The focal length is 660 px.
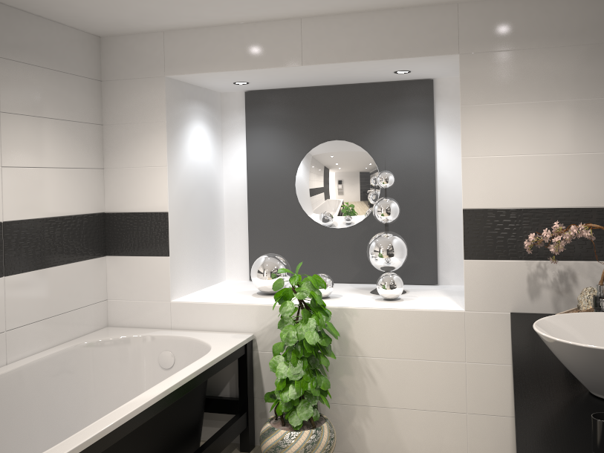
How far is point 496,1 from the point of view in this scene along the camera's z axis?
3437 mm

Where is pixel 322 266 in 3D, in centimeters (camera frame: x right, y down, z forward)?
(15, 28, 469)

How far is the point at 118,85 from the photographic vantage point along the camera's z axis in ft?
13.6

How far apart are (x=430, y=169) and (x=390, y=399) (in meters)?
1.55

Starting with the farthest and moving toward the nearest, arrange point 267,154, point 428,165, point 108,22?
point 267,154 → point 428,165 → point 108,22

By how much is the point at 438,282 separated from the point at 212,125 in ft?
6.34

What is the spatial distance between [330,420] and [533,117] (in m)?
2.05

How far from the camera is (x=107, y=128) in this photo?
13.7 ft

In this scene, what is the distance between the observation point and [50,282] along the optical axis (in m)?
3.74

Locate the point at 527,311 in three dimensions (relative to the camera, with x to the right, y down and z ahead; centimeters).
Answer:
(120, 45, 352)

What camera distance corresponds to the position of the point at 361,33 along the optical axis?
12.0 ft

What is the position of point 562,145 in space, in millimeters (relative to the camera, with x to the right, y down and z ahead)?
(1357, -421, 3399)

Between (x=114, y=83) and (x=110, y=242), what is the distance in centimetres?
101

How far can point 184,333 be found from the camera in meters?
4.01

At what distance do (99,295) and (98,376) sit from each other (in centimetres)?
52

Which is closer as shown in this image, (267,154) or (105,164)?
(105,164)

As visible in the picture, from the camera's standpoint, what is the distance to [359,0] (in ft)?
11.2

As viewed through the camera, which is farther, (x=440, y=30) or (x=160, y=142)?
(x=160, y=142)

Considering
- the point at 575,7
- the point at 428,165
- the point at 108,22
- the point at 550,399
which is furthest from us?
the point at 428,165

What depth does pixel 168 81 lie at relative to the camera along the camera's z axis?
4.08m

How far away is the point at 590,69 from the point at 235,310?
2401 millimetres

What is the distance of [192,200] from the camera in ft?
14.5

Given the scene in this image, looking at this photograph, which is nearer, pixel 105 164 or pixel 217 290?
pixel 105 164
